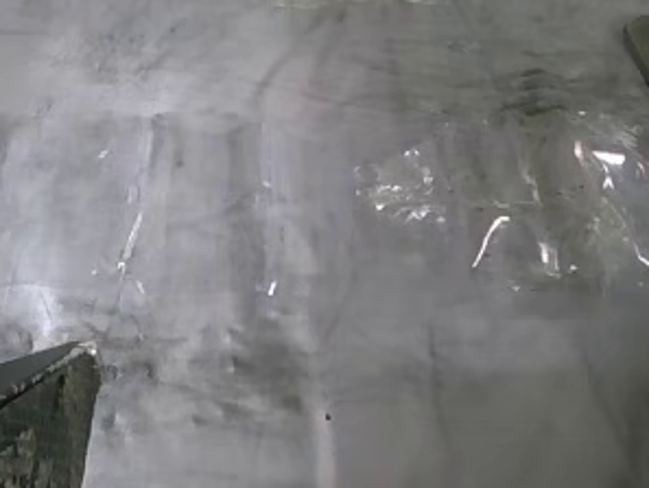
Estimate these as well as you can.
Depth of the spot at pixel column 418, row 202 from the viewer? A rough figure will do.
14cm.
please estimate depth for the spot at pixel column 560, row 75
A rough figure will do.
16cm.
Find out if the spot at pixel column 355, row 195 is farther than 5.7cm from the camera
Yep.
